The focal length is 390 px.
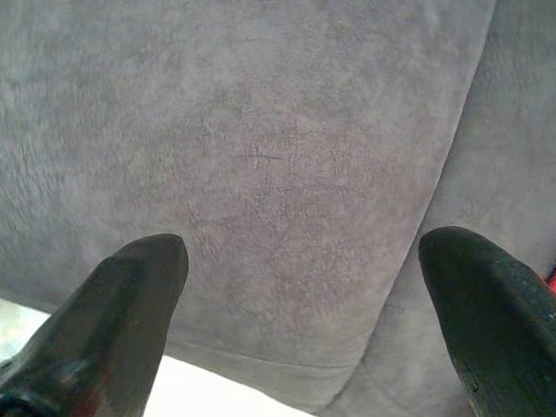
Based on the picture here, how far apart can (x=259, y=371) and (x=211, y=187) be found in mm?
138

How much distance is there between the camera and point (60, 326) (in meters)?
0.060

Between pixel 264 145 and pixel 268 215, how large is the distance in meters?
0.039

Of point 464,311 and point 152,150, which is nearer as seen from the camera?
point 464,311

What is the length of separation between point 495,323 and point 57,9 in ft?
0.740

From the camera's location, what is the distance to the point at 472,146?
26.1cm

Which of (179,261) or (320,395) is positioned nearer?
(179,261)

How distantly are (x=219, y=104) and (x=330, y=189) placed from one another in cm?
7.9

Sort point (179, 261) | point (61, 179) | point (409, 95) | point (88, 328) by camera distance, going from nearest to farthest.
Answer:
point (88, 328) < point (179, 261) < point (61, 179) < point (409, 95)

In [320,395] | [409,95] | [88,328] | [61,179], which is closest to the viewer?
[88,328]

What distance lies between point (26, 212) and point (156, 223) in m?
0.069

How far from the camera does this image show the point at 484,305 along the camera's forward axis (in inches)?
2.85

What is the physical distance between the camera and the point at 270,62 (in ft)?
0.693

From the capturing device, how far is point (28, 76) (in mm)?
188

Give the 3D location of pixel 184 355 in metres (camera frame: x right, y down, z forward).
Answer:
(-0.063, 0.099, 0.256)

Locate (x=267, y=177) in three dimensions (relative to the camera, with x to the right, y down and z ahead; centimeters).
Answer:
(-0.6, -1.8, 21.6)

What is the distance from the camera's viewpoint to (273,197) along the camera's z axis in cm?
21.8

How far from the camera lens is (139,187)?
0.204 meters

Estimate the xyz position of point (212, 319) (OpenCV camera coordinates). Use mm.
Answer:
(-42, 70, 241)

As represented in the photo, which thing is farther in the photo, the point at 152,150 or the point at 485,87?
the point at 485,87

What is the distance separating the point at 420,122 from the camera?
0.244m

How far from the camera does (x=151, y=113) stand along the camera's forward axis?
0.653 ft
